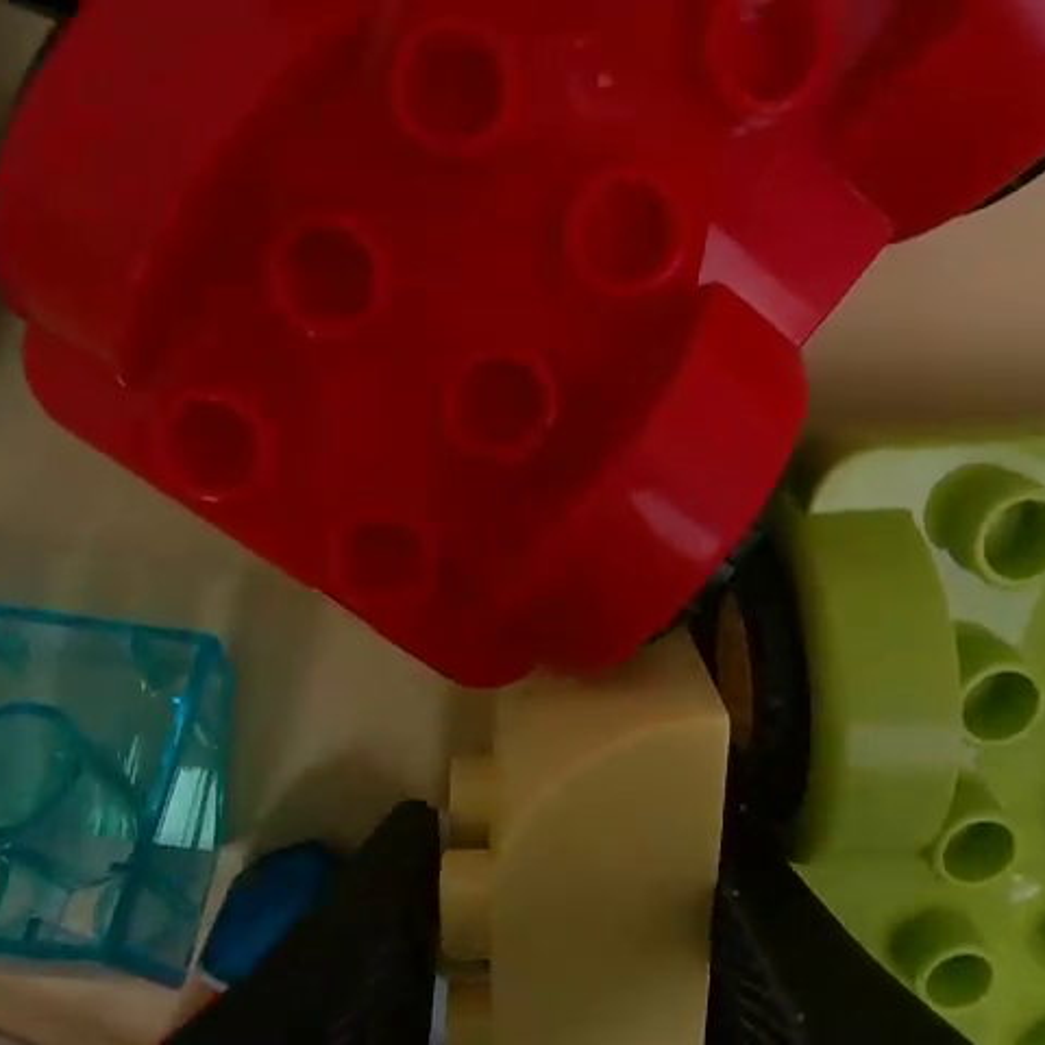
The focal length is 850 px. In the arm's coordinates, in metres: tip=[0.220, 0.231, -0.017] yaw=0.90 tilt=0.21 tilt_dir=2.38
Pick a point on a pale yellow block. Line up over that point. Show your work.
Pale yellow block: pixel (608, 852)
Going straight down, the gripper lands at: (554, 839)
Gap right in the image ≈ 0.004 m
Gap up in the image ≈ 0.013 m
Image right, in the arm's axes = (cos(yaw), sin(yaw)) = (cos(0.90), sin(0.90)) = (0.622, 0.783)
Image up, in the arm's axes = (-sin(yaw), cos(yaw)) = (-0.783, 0.622)
Move = gap right × image right + gap up × image up = 0.004 × (0.622, 0.783) + 0.013 × (-0.783, 0.622) = (-0.008, 0.011) m
Target = tip + move = (0.220, 0.231) + (-0.008, 0.011) = (0.212, 0.242) m
Distance to move = √((-0.008)² + 0.011²) = 0.014 m
Lined up before moving (within 0.02 m)? 0.014 < 0.02, so yes
